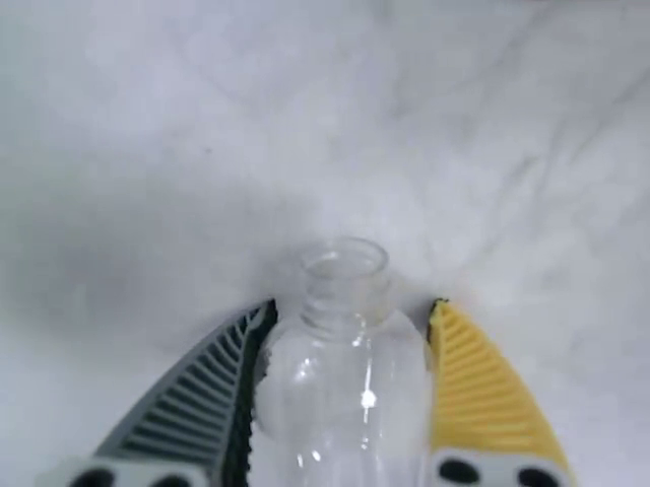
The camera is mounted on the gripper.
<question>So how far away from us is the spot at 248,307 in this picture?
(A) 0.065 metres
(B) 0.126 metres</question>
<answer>(B) 0.126 metres</answer>
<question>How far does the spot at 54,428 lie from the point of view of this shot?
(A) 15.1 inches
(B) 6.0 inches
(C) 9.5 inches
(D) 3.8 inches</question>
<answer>(B) 6.0 inches</answer>
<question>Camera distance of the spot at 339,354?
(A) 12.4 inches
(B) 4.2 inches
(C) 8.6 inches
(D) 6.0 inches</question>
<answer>(B) 4.2 inches</answer>
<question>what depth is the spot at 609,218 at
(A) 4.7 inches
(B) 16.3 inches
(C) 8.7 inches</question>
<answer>(A) 4.7 inches</answer>
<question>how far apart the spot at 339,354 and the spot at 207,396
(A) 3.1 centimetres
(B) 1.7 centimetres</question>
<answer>(A) 3.1 centimetres</answer>
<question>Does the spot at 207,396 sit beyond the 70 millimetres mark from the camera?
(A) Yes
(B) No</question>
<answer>(A) Yes</answer>
